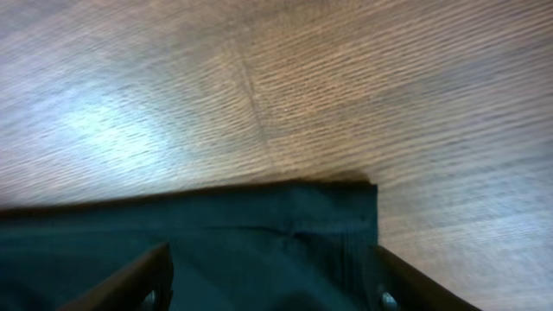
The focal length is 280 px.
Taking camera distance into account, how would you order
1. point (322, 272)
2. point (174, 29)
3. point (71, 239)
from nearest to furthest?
point (174, 29)
point (322, 272)
point (71, 239)

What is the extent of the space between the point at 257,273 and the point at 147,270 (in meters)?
0.116

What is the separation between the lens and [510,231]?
14.8cm

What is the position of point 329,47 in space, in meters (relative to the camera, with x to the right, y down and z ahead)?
(0.028, -0.053, 0.138)

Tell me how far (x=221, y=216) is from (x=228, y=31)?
0.105 metres

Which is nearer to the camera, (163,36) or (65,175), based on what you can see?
(163,36)

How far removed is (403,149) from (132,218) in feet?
0.554

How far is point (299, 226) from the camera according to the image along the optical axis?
0.536ft

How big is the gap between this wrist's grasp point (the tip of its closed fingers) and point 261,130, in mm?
77

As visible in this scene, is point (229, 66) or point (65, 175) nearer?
point (229, 66)

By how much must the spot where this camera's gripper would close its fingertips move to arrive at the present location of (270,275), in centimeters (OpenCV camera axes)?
(-0.2, 4.2, 8.3)

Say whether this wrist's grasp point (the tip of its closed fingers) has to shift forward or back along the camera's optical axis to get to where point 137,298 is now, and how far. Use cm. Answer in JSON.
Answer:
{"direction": "back", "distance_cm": 2.5}

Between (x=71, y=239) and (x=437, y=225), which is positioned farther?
(x=71, y=239)

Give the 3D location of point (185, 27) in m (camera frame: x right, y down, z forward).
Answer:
(-0.046, -0.067, 0.146)

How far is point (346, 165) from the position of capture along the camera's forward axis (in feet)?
0.499

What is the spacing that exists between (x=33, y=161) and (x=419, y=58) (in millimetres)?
239

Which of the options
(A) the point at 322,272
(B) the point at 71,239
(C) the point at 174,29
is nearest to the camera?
(C) the point at 174,29

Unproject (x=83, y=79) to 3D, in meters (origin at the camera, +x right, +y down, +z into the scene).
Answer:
(-0.111, -0.044, 0.162)

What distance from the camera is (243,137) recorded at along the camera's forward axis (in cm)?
15.7

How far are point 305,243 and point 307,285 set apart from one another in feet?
0.100

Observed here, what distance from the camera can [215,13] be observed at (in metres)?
0.142

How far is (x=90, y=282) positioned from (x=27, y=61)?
154 mm

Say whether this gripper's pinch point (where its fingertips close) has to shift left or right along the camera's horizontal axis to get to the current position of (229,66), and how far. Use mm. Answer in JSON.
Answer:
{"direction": "left", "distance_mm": 23}

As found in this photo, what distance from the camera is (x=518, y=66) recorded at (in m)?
0.129

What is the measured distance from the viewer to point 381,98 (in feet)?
0.462

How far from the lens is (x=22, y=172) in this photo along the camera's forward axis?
7.29 inches

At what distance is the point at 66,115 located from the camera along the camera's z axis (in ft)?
0.556
